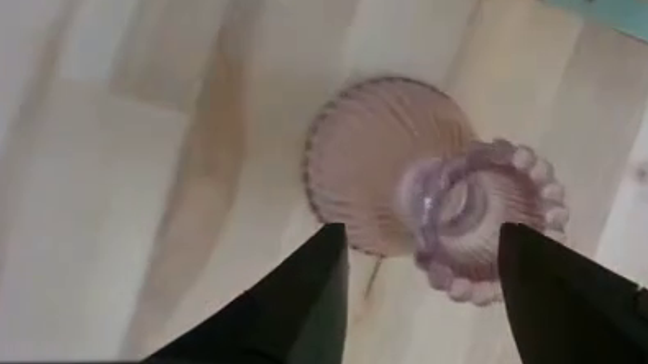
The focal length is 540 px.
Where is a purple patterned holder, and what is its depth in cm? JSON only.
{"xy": [381, 145], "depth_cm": 20.2}
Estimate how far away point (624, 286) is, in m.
0.076
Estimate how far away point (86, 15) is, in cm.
17.3
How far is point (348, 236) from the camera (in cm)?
20.4
